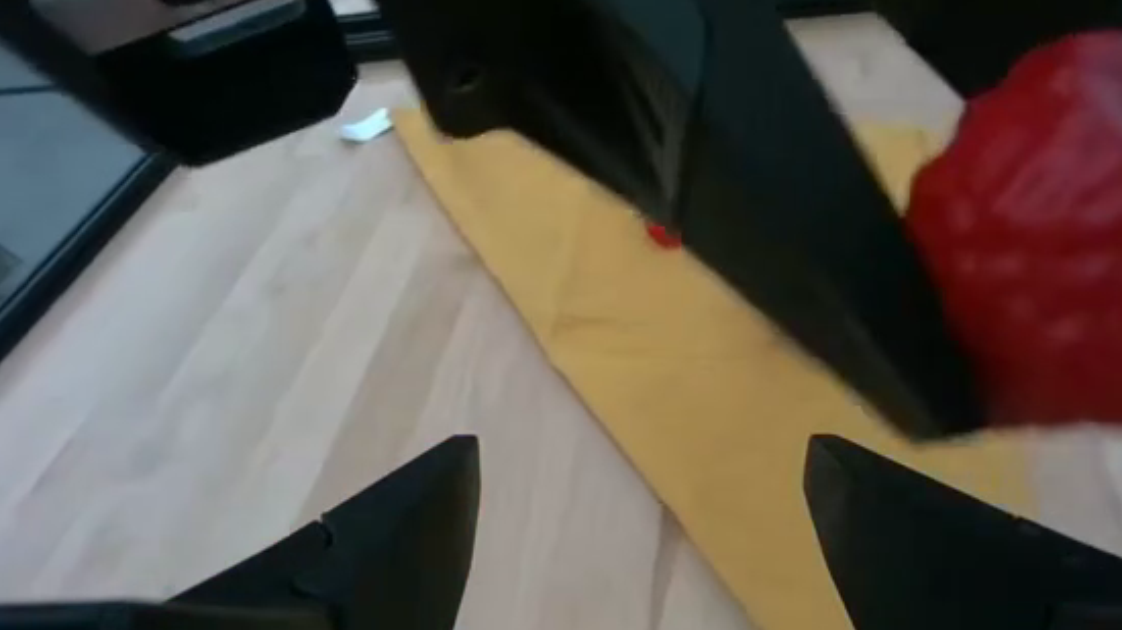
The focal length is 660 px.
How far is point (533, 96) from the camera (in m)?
0.09
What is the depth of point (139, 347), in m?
0.45
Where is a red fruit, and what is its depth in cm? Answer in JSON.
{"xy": [1069, 217], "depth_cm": 4.5}
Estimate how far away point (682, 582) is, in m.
0.28
